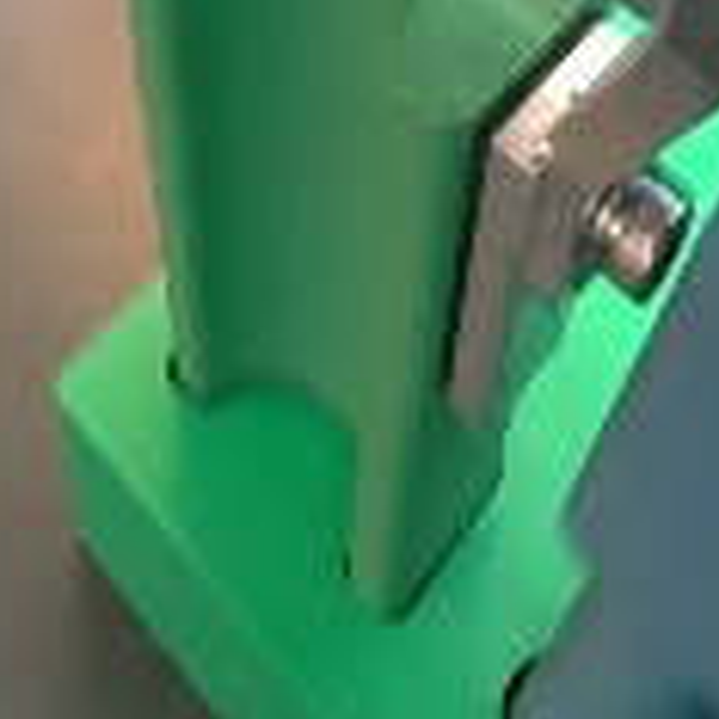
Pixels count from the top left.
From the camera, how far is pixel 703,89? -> 10.3 centimeters.
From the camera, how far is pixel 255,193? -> 16.7 centimeters.
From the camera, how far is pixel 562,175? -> 10.8 centimeters.
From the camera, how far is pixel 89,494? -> 20.5 centimeters.
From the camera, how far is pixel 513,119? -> 11.1 centimeters.
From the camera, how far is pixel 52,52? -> 29.4 centimeters.
